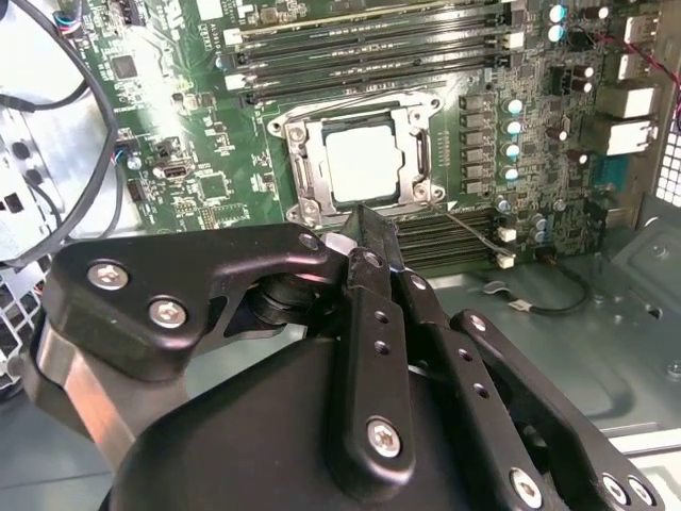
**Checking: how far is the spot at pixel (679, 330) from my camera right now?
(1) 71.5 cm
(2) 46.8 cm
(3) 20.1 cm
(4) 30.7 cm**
3

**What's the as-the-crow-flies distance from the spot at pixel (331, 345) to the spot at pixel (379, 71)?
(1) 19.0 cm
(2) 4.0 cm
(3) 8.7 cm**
1

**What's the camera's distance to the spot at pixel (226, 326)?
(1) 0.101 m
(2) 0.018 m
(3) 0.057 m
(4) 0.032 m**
1

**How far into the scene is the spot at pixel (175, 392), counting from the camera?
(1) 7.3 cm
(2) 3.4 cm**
1

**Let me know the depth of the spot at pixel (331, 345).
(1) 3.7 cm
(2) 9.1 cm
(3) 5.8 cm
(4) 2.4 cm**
2

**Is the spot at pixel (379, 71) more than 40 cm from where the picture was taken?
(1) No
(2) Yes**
1

